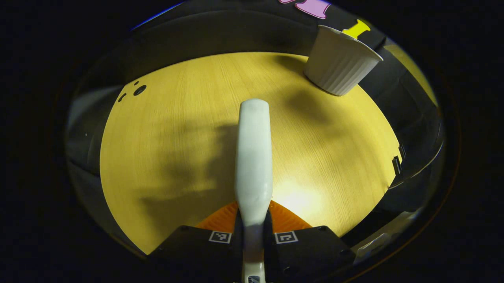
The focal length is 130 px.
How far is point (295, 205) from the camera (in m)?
0.182
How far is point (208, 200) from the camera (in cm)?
17.7
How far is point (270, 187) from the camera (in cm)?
10.5
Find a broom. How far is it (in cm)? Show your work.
Pixel: (254, 157)
Edges: (234, 190), (272, 190)
Apparent size = 272 - 234 = 38 px
Physical size ≈ 3.3 cm
Distance from the camera = focal length · physical size / apparent size = 130 · 3.3 / 38 = 11.3 cm
